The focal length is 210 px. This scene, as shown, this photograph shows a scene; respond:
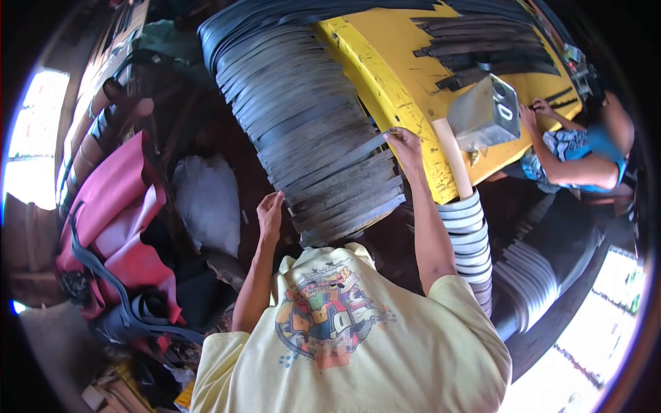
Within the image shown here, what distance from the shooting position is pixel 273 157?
0.567 m

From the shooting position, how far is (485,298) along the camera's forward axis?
0.584m

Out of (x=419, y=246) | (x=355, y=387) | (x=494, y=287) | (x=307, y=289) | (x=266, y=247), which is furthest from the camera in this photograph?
(x=494, y=287)

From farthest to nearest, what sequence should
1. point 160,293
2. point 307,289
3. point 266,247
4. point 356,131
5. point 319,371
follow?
point 160,293
point 356,131
point 266,247
point 307,289
point 319,371

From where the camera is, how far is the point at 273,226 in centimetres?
49.4

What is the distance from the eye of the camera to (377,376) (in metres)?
0.167

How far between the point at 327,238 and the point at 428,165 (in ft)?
1.202

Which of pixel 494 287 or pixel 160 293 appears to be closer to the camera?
pixel 160 293

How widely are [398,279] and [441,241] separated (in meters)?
1.172

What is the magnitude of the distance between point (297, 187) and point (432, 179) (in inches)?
15.41

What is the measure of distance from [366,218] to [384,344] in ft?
1.376

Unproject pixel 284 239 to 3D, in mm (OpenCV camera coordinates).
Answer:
(-268, 133, 1332)

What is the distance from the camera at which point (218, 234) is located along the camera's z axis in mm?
1197

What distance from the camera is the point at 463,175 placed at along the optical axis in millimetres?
523

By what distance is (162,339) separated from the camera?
1.936 feet

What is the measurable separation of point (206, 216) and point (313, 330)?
1154 mm

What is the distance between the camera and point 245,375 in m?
0.186

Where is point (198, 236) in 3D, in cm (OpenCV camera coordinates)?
(-80.2, 11.3, 114.1)

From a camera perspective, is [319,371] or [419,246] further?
[419,246]

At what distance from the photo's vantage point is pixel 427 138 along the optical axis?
21.48 inches

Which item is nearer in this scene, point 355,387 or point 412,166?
point 355,387

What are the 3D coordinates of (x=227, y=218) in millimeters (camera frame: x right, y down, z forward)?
(-617, 3, 1210)

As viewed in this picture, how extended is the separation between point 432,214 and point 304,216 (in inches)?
13.31
